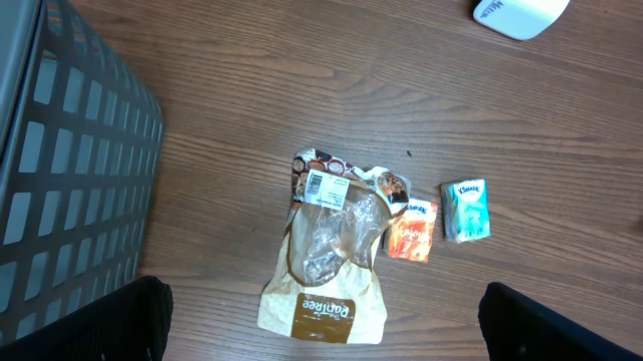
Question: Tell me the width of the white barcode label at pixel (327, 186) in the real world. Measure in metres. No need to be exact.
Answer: Maybe 0.05 metres.

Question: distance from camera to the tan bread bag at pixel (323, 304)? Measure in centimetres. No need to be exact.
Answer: It's roughly 37 centimetres from the lens.

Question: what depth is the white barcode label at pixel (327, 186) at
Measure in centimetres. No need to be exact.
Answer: It's about 38 centimetres away.

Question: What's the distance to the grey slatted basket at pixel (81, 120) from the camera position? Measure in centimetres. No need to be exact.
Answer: 21 centimetres or so.

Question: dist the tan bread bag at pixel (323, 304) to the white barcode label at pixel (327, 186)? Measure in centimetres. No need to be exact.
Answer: Just about 14 centimetres.

